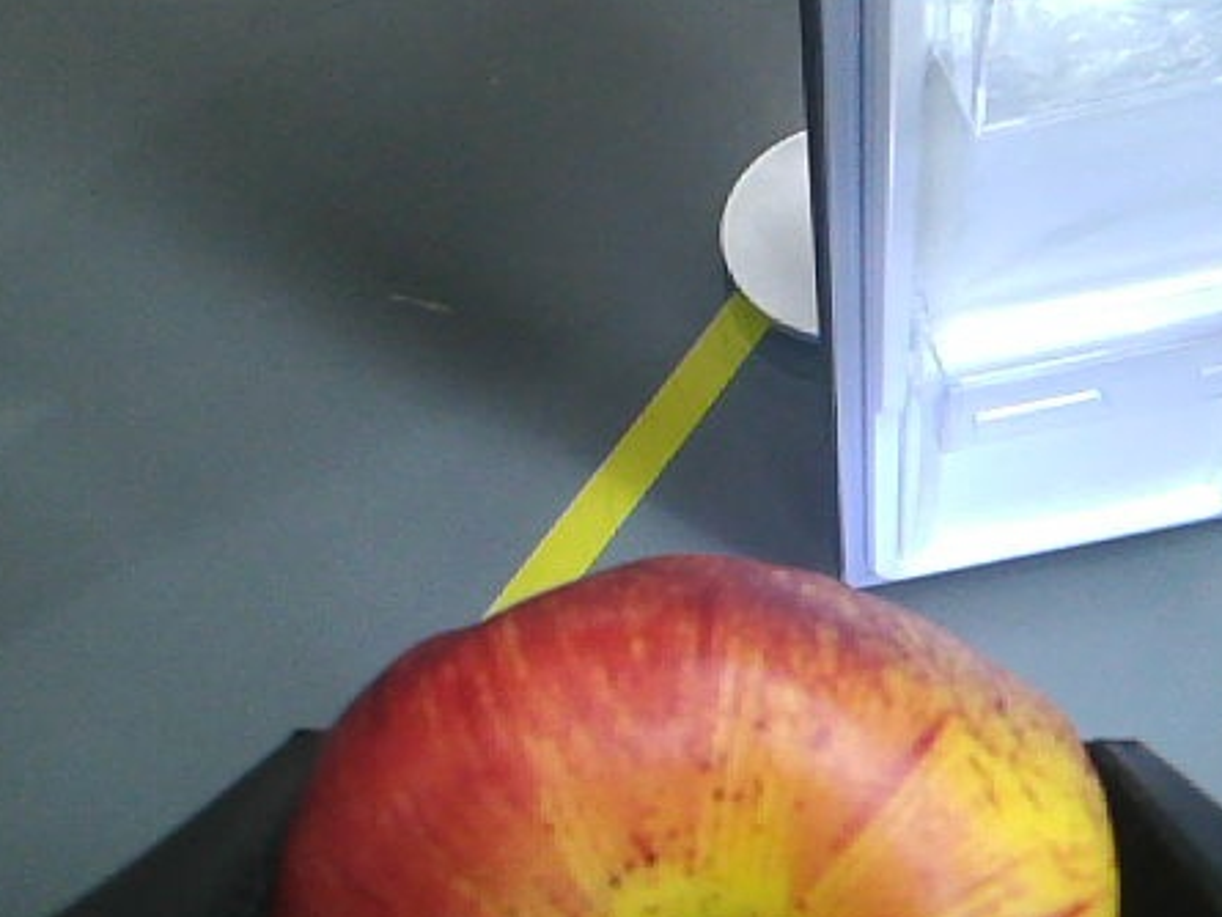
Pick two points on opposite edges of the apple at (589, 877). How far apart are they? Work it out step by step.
Actual span ≈ 6.1 cm
Endpoints: (281, 877), (1116, 877)
Span in pixels = 1116 − 281 = 835 px
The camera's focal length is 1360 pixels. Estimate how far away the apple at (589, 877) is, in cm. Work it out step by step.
Depth = focal length × actual span / span in pixels = 1360 × 6.1 / 835 = 9.9 cm
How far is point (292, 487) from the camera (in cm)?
132.2
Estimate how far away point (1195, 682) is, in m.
1.13
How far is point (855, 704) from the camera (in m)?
0.10
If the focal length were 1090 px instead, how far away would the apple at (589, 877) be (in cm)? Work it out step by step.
Depth = focal length × actual span / span in pixels = 1090 × 6.1 / 835 = 8.0 cm
